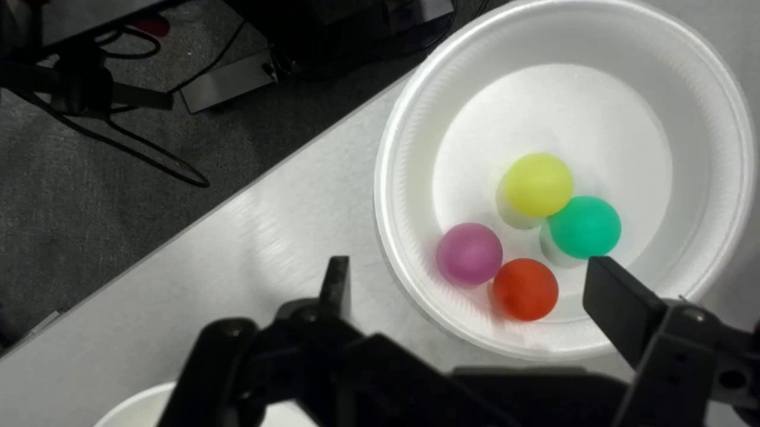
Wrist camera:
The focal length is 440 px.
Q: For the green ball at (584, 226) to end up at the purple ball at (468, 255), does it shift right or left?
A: left
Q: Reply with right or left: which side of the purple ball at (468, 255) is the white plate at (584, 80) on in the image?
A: right
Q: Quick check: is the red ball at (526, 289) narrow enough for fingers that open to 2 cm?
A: nope
